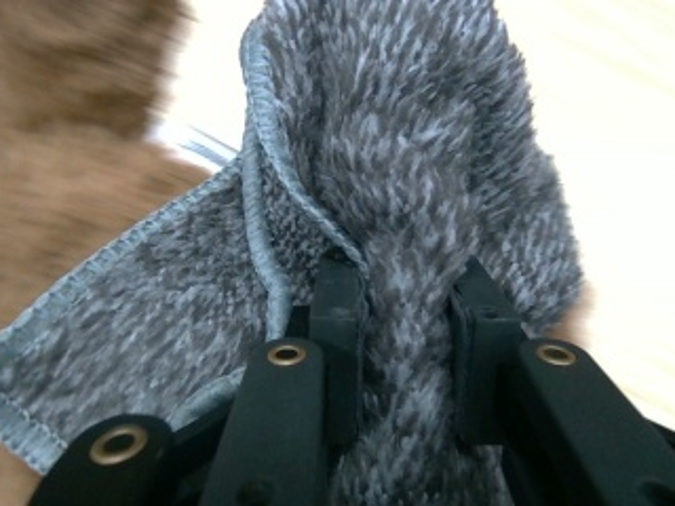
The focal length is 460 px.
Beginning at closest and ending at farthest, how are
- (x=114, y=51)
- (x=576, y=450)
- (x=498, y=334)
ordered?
(x=576, y=450) < (x=498, y=334) < (x=114, y=51)

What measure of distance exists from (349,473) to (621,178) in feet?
0.71

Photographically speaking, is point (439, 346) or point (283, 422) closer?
point (283, 422)

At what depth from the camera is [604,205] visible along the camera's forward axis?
223 millimetres

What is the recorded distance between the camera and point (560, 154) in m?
0.23

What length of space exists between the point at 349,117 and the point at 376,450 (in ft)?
0.21

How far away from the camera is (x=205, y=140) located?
0.23 meters

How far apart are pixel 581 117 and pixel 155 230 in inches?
8.56

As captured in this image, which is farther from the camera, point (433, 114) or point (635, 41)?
point (635, 41)

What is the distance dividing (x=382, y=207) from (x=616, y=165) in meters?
0.20

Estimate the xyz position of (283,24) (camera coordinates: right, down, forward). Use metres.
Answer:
(-0.011, -0.048, 0.097)

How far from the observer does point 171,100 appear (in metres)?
0.23

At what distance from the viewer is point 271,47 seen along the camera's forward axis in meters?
0.10

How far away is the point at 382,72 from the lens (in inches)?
3.69

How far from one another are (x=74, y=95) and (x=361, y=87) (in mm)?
192

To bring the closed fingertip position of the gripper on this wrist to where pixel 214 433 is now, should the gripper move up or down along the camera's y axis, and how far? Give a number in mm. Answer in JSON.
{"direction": "down", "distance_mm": 19}

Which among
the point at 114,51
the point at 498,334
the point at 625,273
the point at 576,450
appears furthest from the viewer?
the point at 114,51

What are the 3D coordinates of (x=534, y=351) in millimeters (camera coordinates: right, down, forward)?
(32, 16, 73)

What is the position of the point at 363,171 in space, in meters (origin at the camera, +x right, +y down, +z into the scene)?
(0.005, -0.016, 0.092)

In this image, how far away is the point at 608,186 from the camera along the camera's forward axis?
0.741 feet

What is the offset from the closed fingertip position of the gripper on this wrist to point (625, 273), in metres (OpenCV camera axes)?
(0.125, 0.001, 0.101)

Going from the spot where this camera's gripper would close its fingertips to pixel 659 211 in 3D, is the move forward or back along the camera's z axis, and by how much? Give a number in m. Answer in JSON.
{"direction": "forward", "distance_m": 0.110}

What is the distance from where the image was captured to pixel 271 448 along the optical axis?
5.4 cm

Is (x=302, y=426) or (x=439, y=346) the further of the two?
(x=439, y=346)

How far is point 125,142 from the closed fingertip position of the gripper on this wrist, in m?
0.17

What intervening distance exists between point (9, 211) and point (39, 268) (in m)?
0.03

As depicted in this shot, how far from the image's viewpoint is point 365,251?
0.09 metres
